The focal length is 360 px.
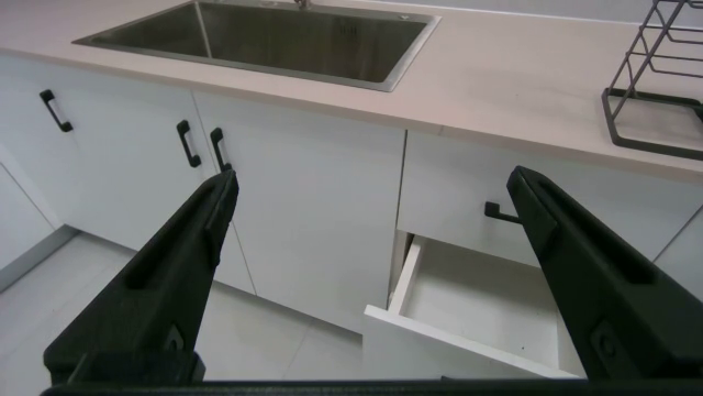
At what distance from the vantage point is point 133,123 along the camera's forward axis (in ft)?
2.31

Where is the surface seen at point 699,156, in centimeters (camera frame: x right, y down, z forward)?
(39.4, -5.3, 40.2)

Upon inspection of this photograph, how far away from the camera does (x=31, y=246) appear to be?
3.642 feet

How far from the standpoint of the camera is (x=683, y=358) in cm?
6.3

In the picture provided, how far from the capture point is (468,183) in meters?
0.52

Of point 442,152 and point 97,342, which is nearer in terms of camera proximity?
point 97,342

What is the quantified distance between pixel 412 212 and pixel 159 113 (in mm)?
493

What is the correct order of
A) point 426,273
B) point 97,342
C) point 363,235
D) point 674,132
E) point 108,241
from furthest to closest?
point 108,241 > point 426,273 > point 363,235 > point 674,132 > point 97,342

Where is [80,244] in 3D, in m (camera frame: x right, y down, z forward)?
(-0.914, 0.140, 1.212)

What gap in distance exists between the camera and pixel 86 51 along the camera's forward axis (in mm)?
675

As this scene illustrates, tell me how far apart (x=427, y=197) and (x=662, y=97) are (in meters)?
0.36

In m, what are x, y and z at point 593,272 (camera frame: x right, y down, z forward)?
(0.059, 0.017, 0.087)

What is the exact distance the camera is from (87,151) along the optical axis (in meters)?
0.83

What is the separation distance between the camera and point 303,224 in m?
0.71

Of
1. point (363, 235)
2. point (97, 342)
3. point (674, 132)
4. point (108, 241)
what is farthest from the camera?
point (108, 241)

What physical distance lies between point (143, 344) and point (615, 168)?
499 mm

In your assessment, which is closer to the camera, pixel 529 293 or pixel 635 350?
pixel 635 350

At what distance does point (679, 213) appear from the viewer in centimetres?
44.0

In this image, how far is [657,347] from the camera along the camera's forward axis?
0.219ft

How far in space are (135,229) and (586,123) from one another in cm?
105.9

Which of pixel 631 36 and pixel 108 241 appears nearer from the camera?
pixel 631 36

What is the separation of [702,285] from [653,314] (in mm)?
604

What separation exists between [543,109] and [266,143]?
1.395ft
